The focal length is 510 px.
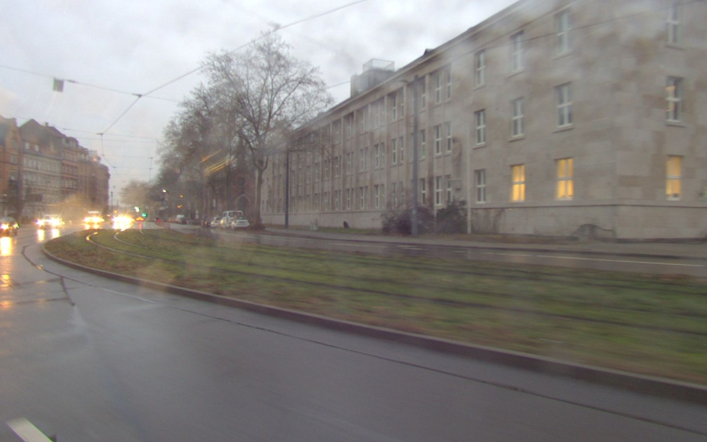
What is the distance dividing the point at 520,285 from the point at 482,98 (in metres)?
22.5

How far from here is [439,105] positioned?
115ft

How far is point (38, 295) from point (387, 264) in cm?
846

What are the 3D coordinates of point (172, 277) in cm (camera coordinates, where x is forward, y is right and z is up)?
(1120, -401, -121)

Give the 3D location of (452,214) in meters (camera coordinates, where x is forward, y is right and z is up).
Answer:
(29.02, 5.62, 0.39)

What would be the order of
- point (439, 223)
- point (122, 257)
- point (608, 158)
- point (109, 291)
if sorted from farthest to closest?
point (439, 223), point (608, 158), point (122, 257), point (109, 291)

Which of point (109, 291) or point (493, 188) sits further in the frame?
point (493, 188)

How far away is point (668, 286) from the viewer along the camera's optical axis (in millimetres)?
10178

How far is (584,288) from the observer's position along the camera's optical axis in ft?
32.0

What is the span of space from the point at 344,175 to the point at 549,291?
1676 inches

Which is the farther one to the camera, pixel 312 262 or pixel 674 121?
pixel 674 121

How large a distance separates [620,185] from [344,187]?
31853 millimetres

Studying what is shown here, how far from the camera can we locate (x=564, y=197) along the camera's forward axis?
25159 mm

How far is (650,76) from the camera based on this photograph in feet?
74.3

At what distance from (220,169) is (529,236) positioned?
48364 mm

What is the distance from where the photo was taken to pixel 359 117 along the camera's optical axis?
48136 mm

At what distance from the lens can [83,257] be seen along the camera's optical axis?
661 inches

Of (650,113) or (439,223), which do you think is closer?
(650,113)

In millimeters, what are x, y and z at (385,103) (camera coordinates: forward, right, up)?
(42216, 2645, 9544)

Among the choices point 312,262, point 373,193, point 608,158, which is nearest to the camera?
point 312,262

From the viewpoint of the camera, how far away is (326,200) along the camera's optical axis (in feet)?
185

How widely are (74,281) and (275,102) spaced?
121 feet

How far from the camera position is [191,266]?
13379mm
